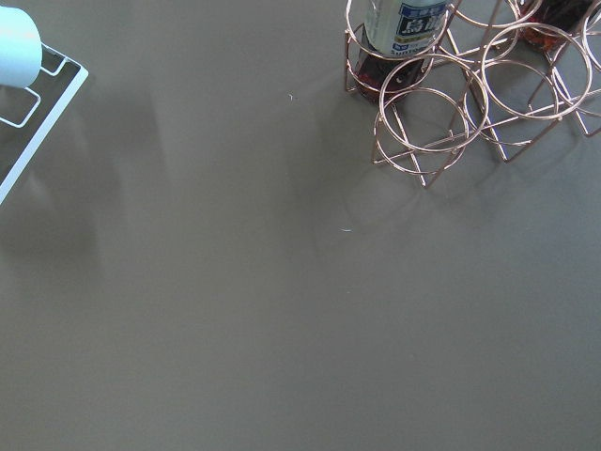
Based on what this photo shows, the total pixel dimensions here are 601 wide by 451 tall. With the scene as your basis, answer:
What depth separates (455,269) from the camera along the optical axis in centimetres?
44.4

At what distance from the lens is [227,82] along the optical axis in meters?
0.50

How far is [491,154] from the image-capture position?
462 millimetres

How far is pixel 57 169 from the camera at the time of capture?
50.1cm

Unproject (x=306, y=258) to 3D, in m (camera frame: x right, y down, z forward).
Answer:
(0.006, 0.032, 0.458)

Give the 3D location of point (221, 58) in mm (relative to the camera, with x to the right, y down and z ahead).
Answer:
(-93, -197, 508)

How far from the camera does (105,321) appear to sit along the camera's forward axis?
464 mm

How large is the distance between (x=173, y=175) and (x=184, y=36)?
0.17 meters

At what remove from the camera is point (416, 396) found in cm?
42.5

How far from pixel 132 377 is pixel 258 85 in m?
0.34

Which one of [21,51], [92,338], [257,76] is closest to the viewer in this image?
[21,51]

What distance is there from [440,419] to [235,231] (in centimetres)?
27.8

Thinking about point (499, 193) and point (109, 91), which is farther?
point (109, 91)

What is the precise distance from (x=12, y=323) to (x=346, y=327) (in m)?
0.36

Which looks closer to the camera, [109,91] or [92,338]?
[92,338]

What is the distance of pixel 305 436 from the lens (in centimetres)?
42.7

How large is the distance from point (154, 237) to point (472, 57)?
15.90 inches

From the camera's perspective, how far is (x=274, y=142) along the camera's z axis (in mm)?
484

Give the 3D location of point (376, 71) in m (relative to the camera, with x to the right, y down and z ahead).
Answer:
(0.072, -0.149, 0.418)

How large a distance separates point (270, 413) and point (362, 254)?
7.27 inches

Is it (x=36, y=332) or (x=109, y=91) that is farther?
(x=109, y=91)

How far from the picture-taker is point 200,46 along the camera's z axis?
0.51 metres

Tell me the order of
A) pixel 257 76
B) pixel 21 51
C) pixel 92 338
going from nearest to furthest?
1. pixel 21 51
2. pixel 92 338
3. pixel 257 76
